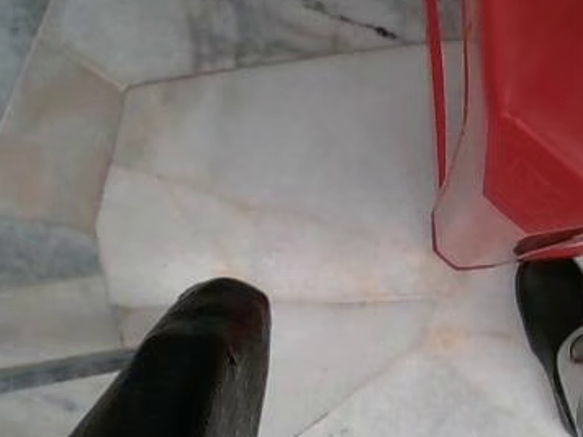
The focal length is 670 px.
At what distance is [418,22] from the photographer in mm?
616

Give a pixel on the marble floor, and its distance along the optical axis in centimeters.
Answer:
(284, 198), 65.4 centimeters

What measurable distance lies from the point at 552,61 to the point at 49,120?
2.028 ft

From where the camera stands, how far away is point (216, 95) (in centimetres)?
66.8

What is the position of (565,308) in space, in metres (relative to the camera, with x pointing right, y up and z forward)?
(0.236, -0.077, 0.545)

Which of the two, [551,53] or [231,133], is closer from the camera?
[551,53]

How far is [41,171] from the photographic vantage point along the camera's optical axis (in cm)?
71.3

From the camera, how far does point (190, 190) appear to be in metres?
0.676

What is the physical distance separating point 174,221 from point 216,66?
15.6 cm

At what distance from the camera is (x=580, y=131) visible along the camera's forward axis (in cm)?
17.8

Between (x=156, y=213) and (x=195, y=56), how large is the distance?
0.157 m

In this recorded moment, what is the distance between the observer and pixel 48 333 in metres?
0.712

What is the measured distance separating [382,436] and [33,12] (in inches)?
21.29

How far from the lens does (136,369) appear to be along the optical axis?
0.243 feet

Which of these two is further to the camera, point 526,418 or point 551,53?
point 526,418

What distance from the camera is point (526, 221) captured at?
23.0cm

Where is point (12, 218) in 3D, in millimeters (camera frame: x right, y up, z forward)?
(-279, -2, 721)
